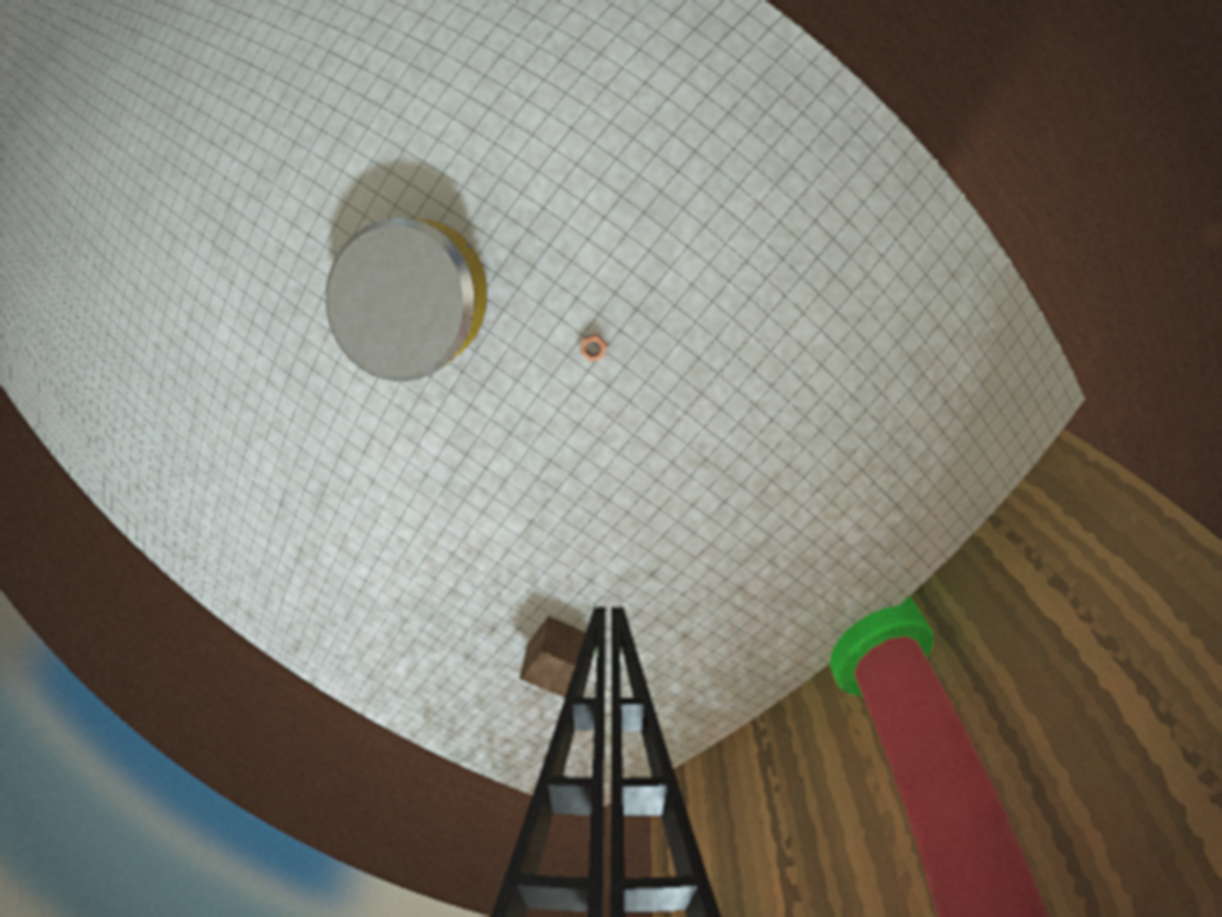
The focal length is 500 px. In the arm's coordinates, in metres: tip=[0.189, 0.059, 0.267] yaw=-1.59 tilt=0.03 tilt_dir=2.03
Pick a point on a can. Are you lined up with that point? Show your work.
Can: pixel (405, 297)
Spot straight below the gripper: (619, 383)
Gap right in the picture ≈ -0.104 m
Gap up in the picture ≈ 0.055 m
Picture right, in the arm's axes = (cos(yaw), sin(yaw)) = (cos(-1.59), sin(-1.59)) = (-0.019, -1.000)
Picture up, in the arm's axes = (-sin(yaw), cos(yaw)) = (1.000, -0.019)
Move = gap right × picture right + gap up × picture up = -0.104 × (-0.019, -1.000) + 0.055 × (1.000, -0.019) = (0.057, 0.103) m
Goal = tip + move = (0.189, 0.059) + (0.057, 0.103) = (0.246, 0.162) m
Length of the move = √(0.057² + 0.103²) = 0.118 m
Lined up (within 0.02 m)? 0.118 ≥ 0.02, so no
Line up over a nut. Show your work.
Nut: pixel (592, 339)
Spot straight below the gripper: (619, 383)
Gap right in the picture ≈ -0.015 m
Gap up in the picture ≈ 0.027 m
Picture right, in the arm's axes = (cos(yaw), sin(yaw)) = (cos(-1.59), sin(-1.59)) = (-0.019, -1.000)
Picture up, in the arm's axes = (-sin(yaw), cos(yaw)) = (1.000, -0.019)
Move = gap right × picture right + gap up × picture up = -0.015 × (-0.019, -1.000) + 0.027 × (1.000, -0.019) = (0.027, 0.014) m
Goal = tip + move = (0.189, 0.059) + (0.027, 0.014) = (0.216, 0.073) m
Length of the move = √(0.027² + 0.014²) = 0.030 m
Lined up before the move (within 0.02 m)? 0.030 ≥ 0.02, so no
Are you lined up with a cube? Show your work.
Cube: pixel (552, 656)
Spot straight below the gripper: (619, 383)
Gap right in the picture ≈ -0.041 m
Gap up in the picture ≈ -0.174 m
Picture right, in the arm's axes = (cos(yaw), sin(yaw)) = (cos(-1.59), sin(-1.59)) = (-0.019, -1.000)
Picture up, in the arm's axes = (-sin(yaw), cos(yaw)) = (1.000, -0.019)
Move = gap right × picture right + gap up × picture up = -0.041 × (-0.019, -1.000) + (-0.174) × (1.000, -0.019) = (-0.173, 0.044) m
Goal = tip + move = (0.189, 0.059) + (-0.173, 0.044) = (0.016, 0.103) m
Length of the move = √((-0.173)² + 0.044²) = 0.179 m
Lined up (within 0.02 m)? 0.179 ≥ 0.02, so no
